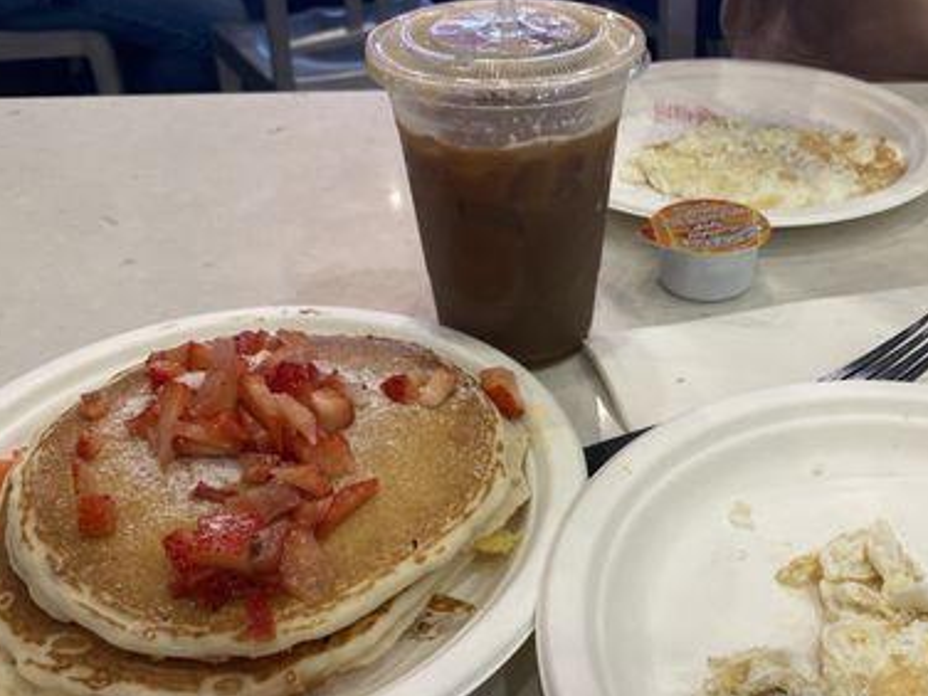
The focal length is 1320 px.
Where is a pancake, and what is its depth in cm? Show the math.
Location: (361, 554)
Endpoints: (16, 563), (524, 455)
Span in the image = √((524 - 16)² + (563 - 455)²) = 519 px
Physical span ≈ 14.9 cm
Distance from the camera = focal length · physical span / span in the image = 1320 · 14.9 / 519 = 37.9 cm
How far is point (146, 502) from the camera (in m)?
0.378
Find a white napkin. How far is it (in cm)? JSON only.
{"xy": [847, 334], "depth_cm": 49.2}
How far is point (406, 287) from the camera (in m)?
0.537
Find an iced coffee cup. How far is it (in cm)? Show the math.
Location: (509, 159)
Endpoints: (497, 1), (524, 361)
Span in the image = √((524 - 497)² + (361 - 1)²) = 361 px
Physical span ≈ 11.9 cm
Distance from the camera = focal length · physical span / span in the image = 1320 · 11.9 / 361 = 43.5 cm
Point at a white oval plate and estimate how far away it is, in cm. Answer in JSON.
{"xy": [776, 107], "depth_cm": 67.0}
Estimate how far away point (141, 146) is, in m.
0.651
